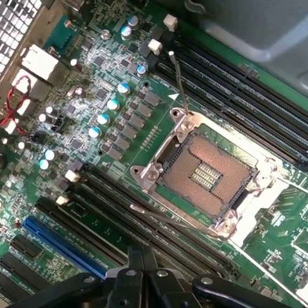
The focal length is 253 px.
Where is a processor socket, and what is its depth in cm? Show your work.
Location: (206, 174)
Endpoints: (162, 143), (258, 210)
Size in pixels = sqrt((258 - 162)**2 + (210 - 143)**2) = 117 px
True size ~ 8.7 cm
Distance = focal length * true size / size in pixels = 253 * 8.7 / 117 = 18.8 cm
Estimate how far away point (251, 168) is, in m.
0.193
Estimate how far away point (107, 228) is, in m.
0.199
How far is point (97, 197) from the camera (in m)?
0.211
